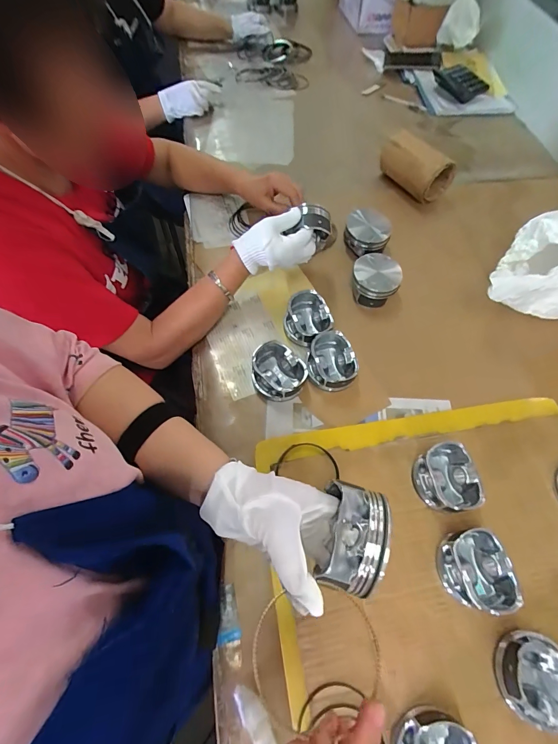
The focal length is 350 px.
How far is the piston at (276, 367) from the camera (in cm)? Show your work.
Edges: (277, 341), (277, 401)
True size ≈ 9.5 cm
Apparent size = 401 − 341 = 60 px
Depth = focal length × true size / apparent size = 350 × 9.5 / 60 = 55.4 cm
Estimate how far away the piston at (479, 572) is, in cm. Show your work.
Edges: (481, 528), (481, 611)
True size ≈ 10.2 cm
Apparent size = 611 − 528 = 83 px
Depth = focal length × true size / apparent size = 350 × 10.2 / 83 = 43.0 cm
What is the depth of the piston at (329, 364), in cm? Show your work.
Edges: (332, 329), (332, 391)
True size ≈ 10.0 cm
Apparent size = 391 − 329 = 62 px
Depth = focal length × true size / apparent size = 350 × 10.0 / 62 = 56.5 cm
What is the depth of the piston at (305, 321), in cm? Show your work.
Edges: (307, 289), (307, 347)
True size ≈ 9.9 cm
Apparent size = 347 − 289 = 58 px
Depth = focal length × true size / apparent size = 350 × 9.9 / 58 = 59.7 cm
